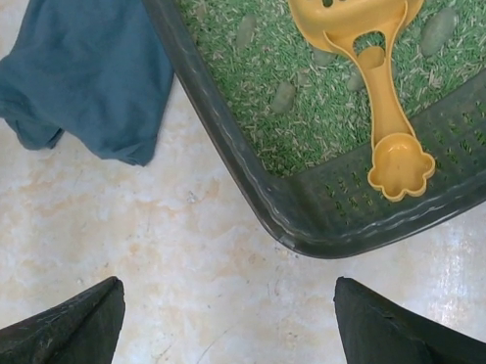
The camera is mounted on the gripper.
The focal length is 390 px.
Q: If the yellow slotted scoop seen at (331, 21) slid a bit rightward in the camera's view, would the room between it and the gripper become larger or smaller?
A: larger
Q: If the camera had to dodge the blue cloth seen at (87, 72), which way should it dodge, left or right?
A: right
